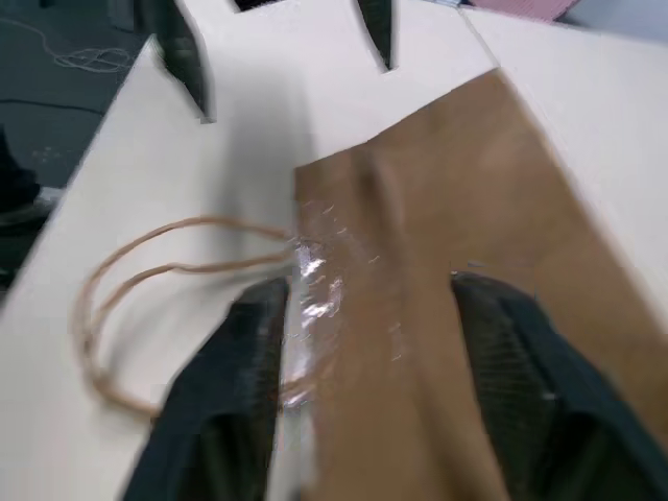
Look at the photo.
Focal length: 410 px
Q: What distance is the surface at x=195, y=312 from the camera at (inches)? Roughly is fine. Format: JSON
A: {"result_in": 8}
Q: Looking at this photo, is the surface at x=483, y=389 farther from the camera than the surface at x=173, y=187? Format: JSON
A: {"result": false}
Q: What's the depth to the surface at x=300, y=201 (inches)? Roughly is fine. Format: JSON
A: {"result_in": 10}
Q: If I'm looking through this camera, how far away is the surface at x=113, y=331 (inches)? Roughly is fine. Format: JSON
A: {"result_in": 7}
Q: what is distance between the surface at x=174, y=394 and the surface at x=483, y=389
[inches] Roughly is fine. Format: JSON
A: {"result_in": 2}
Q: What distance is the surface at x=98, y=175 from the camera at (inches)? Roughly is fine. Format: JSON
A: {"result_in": 10}
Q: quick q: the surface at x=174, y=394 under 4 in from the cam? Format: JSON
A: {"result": true}
